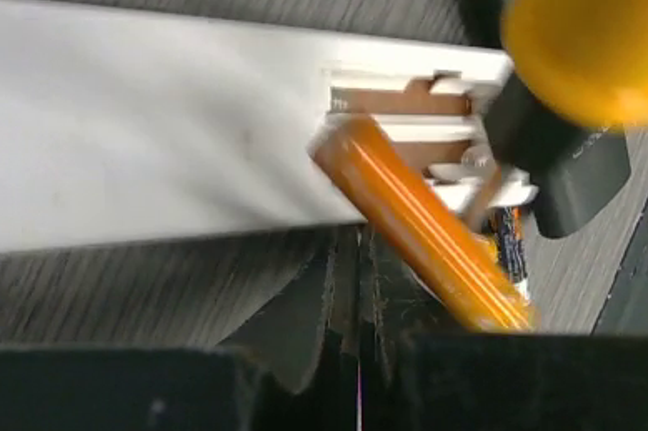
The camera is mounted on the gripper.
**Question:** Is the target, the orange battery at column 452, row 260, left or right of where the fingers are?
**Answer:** The orange battery at column 452, row 260? right.

